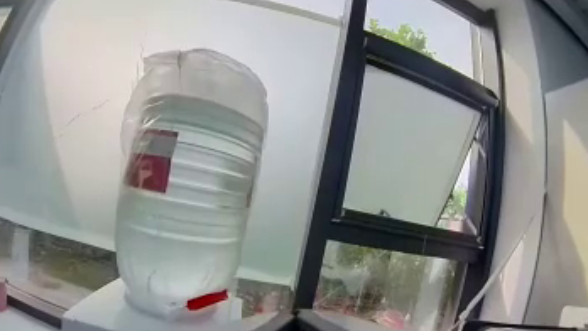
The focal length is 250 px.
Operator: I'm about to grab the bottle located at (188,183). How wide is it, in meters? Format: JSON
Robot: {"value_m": 0.229}
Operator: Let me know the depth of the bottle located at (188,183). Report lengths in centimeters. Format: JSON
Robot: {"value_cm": 37.7}
